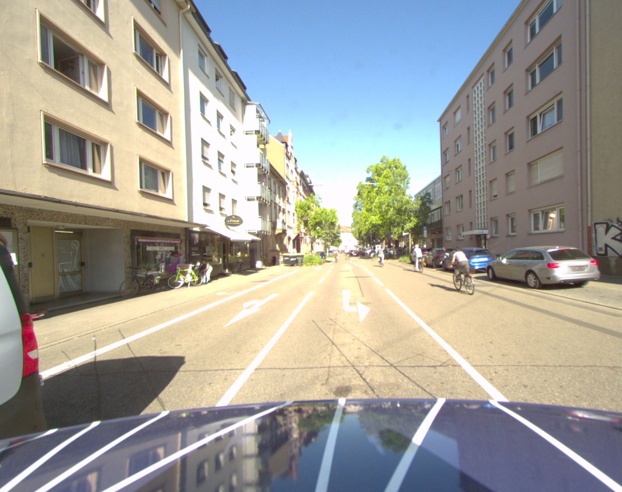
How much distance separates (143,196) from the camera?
13.0 metres

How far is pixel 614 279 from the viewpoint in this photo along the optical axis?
34.8 feet

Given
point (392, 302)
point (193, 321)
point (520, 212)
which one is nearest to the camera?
point (193, 321)

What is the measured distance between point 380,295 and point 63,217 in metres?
10.0

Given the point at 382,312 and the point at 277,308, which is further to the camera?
the point at 277,308

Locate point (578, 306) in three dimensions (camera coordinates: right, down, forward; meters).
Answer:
(7.38, 1.67, 7.28)

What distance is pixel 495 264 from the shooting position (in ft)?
39.3

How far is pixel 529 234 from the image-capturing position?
16.1 m

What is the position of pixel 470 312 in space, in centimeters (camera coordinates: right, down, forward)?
(413, 171, 709)

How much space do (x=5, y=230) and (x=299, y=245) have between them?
46.0 m

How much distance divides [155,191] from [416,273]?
15089 mm

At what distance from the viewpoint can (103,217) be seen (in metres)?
10.1

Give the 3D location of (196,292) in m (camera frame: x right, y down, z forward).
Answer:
(-4.88, 2.07, 13.46)

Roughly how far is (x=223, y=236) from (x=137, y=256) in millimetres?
7437

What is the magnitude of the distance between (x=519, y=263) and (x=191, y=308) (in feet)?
38.5

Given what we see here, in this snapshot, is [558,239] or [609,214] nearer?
[609,214]

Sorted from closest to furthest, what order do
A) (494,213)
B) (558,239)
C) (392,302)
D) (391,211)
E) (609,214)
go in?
(392,302), (609,214), (558,239), (494,213), (391,211)

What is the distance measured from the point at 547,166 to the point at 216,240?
65.1ft

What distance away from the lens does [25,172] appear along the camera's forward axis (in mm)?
8577

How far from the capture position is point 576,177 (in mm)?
12501

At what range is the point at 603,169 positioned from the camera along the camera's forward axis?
11105mm

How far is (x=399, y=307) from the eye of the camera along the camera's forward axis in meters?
7.97

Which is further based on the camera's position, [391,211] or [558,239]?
[391,211]
